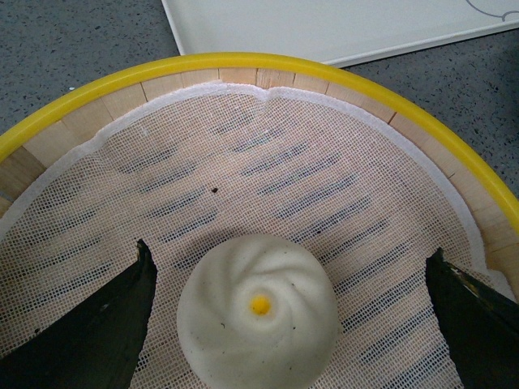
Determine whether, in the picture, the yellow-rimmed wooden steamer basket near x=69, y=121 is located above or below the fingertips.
above
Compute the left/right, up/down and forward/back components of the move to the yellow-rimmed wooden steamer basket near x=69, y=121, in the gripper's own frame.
left: 85 millimetres; up: 32 millimetres; forward: 49 millimetres
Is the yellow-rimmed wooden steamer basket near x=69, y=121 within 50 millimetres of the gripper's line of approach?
no
